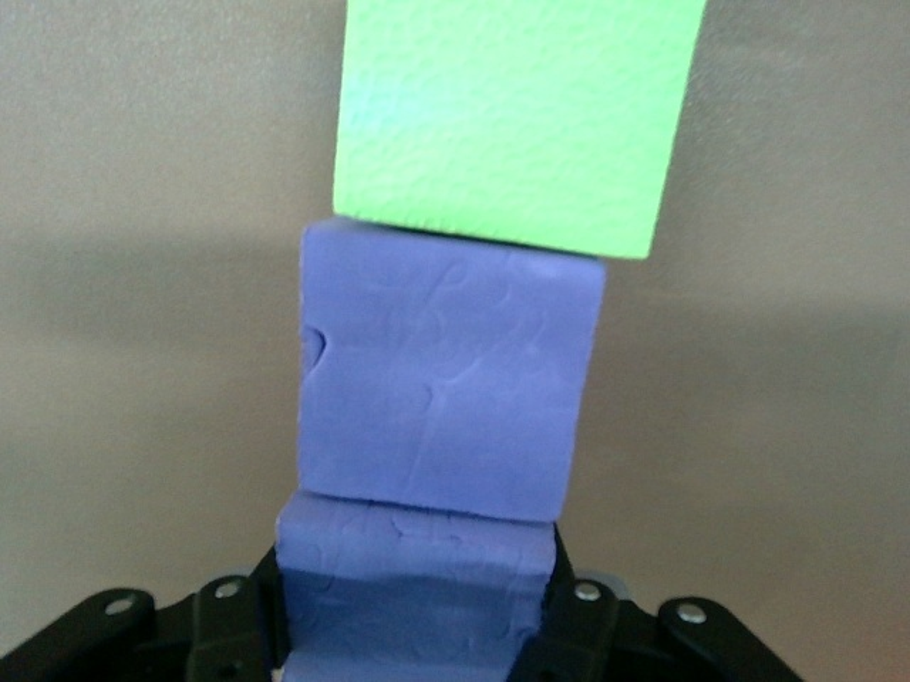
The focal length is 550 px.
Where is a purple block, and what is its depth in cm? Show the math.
Location: (447, 344)
Opposite edges: (304, 352), (580, 395)
Apparent span = √((580 - 304)² + (395 - 352)²) = 279 px
Physical span ≈ 5.5 cm
Depth = focal length · physical span / apparent span = 550 · 5.5 / 279 = 10.8 cm
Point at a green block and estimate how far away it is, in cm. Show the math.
Location: (504, 120)
Opposite edges: (342, 102), (675, 129)
Apparent span = √((675 - 342)² + (129 - 102)²) = 334 px
Physical span ≈ 6.0 cm
Depth = focal length · physical span / apparent span = 550 · 6.0 / 334 = 9.9 cm
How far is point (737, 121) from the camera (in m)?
0.15
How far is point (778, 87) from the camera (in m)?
0.15
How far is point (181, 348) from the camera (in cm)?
17.3
